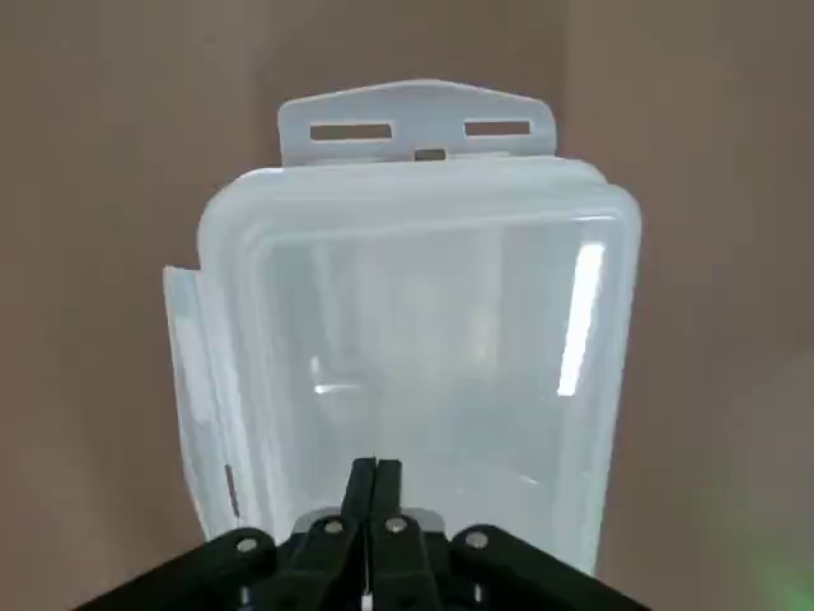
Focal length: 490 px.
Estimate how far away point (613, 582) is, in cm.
41.8
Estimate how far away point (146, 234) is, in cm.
28.3
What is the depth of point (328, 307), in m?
0.219
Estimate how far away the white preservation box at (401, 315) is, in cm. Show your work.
Physical size ~ 23.5 cm
Edge pixels: (167, 294), (626, 337)
Apparent size = sqrt((626 - 167)**2 + (337 - 294)**2) = 461 px
Distance = focal length * physical size / apparent size = 490 * 23.5 / 461 = 25.0 cm
